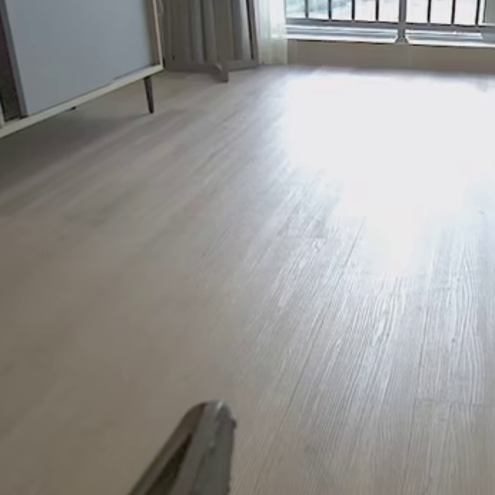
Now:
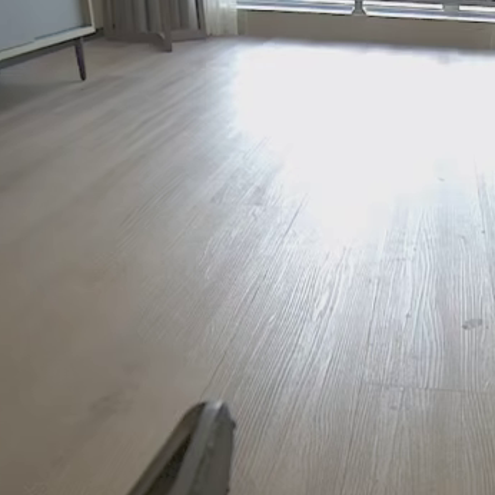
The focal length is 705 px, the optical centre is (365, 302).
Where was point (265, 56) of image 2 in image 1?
[314, 85]
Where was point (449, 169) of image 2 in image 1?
[488, 202]
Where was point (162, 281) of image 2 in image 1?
[243, 307]
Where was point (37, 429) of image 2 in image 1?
[158, 433]
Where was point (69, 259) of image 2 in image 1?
[162, 287]
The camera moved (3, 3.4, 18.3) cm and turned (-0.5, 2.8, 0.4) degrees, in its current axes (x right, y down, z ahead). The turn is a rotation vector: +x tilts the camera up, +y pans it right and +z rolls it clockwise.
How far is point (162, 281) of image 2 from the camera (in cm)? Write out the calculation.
Same point in image 1: (243, 307)
Lens distortion: small
Without the rotation = (243, 307) rotated by (0.5, -2.8, -0.4) degrees = (207, 302)
Disparity in x = 207 - 162 = 45 px
Pixels from centre = 207 - 365 = -158 px
Depth = (focal length * move right - pixels from centre * move ahead) / disparity = (705 * 3 - (-158) * 18.3) / 45 = (2115 - (-2891.4)) / 45 = 5006.4 / 45 = 111.3 cm
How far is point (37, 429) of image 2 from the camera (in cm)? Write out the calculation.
Same point in image 1: (158, 433)
Lens distortion: small
Without the rotation = (158, 433) rotated by (0.5, -2.8, -0.4) degrees = (121, 430)
Disparity in x = 121 - 37 = 84 px
Pixels from centre = 121 - 365 = -244 px
Depth = (focal length * move right - pixels from centre * move ahead) / disparity = (705 * 3 - (-244) * 18.3) / 84 = (2115 - (-4465.2)) / 84 = 6580.2 / 84 = 78.3 cm
